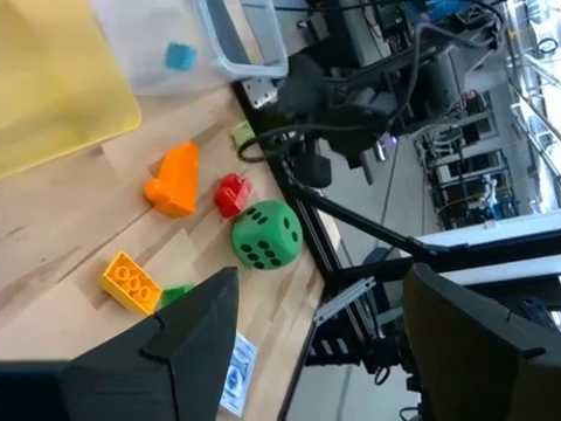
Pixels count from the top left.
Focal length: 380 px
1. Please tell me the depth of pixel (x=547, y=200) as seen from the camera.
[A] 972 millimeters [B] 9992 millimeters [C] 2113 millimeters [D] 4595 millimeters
[D]
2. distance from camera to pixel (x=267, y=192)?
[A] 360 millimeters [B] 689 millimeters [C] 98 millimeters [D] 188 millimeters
[B]
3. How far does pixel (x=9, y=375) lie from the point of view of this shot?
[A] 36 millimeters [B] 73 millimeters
[A]
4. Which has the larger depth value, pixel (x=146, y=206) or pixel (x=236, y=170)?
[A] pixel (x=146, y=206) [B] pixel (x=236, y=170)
[B]
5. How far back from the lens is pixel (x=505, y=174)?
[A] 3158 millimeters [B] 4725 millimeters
[B]
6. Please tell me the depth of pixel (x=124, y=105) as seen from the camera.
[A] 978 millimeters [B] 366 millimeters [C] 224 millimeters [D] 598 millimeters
[B]
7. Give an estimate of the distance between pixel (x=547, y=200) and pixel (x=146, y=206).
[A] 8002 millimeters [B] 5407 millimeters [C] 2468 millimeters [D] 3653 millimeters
[B]
